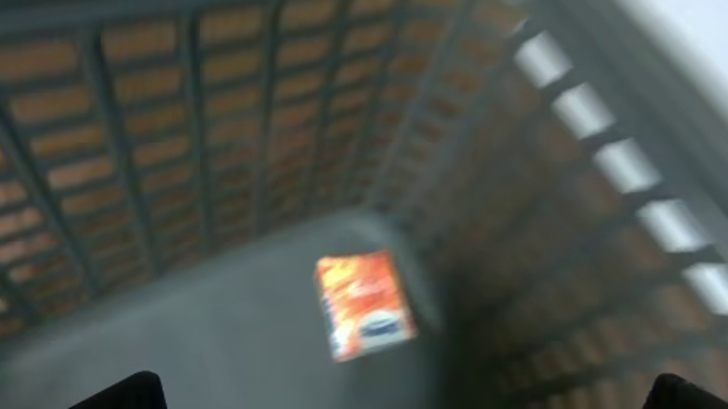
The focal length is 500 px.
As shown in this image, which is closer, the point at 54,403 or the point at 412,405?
the point at 54,403

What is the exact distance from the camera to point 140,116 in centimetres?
23.4

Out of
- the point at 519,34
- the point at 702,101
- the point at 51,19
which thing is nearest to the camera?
the point at 51,19

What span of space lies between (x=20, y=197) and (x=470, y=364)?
0.303m

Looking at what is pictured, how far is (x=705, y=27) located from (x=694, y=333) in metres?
0.348

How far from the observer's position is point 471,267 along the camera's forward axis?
14.12 inches

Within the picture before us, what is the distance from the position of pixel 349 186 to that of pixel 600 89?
20.6 cm

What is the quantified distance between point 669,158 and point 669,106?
23 mm

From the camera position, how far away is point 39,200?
0.794 feet

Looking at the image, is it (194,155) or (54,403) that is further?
(54,403)

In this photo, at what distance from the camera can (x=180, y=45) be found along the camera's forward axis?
0.709ft

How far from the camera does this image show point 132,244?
30.7 cm

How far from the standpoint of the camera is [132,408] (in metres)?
0.088

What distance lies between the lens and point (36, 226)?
255 mm

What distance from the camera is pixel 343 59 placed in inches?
10.97

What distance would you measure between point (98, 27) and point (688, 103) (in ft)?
0.785

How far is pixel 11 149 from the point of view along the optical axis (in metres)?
0.213

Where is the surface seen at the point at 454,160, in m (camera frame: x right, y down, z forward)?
(0.061, -0.029, 0.333)

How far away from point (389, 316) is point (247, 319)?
10.2 centimetres

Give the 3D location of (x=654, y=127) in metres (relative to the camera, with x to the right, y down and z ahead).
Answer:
(0.130, -0.034, 0.216)

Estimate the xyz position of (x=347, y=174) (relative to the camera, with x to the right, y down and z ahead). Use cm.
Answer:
(-1.1, -2.2, 37.8)

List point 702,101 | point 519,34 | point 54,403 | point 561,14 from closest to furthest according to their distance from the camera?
point 702,101, point 561,14, point 519,34, point 54,403

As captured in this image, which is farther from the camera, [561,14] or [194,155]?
[194,155]
